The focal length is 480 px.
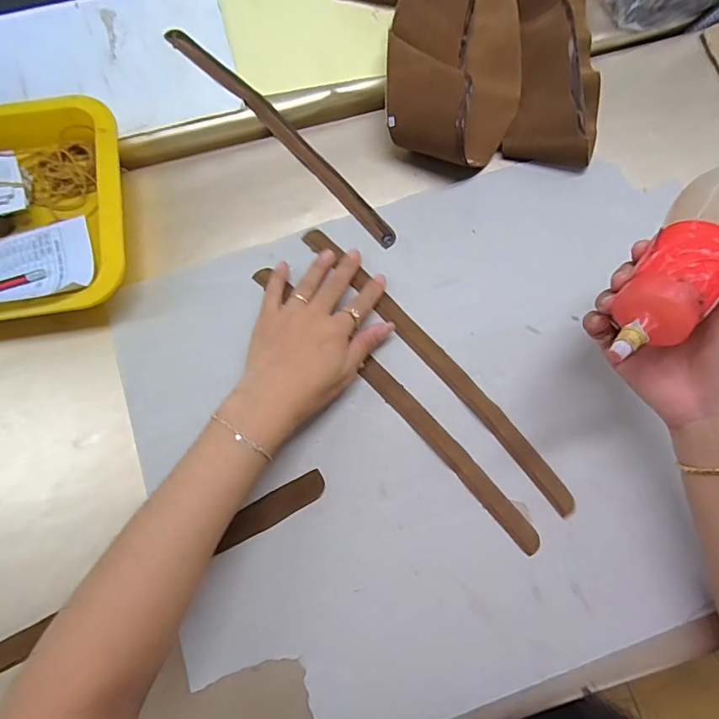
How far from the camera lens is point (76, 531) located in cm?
37.1

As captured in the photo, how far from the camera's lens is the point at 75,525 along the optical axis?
0.373 meters

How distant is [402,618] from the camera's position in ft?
1.169

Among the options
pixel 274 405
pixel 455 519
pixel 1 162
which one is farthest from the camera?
pixel 1 162

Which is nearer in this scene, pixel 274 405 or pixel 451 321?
pixel 274 405

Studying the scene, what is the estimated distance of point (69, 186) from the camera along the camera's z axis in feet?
1.436

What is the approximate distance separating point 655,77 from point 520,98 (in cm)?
14.8

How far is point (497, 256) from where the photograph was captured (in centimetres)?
43.3

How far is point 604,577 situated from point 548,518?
0.185 ft

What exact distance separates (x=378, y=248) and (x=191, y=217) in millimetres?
177

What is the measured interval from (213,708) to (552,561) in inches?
10.67

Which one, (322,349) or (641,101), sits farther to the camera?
(641,101)

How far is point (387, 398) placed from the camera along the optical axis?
1.304 feet

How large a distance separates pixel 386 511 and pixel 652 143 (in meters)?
0.427

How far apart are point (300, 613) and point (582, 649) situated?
0.678ft

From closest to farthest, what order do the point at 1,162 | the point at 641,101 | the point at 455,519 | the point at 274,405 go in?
the point at 274,405, the point at 455,519, the point at 1,162, the point at 641,101

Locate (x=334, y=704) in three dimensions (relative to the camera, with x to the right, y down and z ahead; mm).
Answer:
(-18, 245, 340)

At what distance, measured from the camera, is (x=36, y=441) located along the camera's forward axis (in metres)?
0.392

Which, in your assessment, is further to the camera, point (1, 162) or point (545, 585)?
point (1, 162)

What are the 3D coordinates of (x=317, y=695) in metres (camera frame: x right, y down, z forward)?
(-0.030, 0.240, 0.342)

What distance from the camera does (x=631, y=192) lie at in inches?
17.61

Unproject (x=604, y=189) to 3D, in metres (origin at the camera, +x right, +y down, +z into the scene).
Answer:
(0.230, -0.159, 0.449)

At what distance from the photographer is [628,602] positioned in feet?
1.159
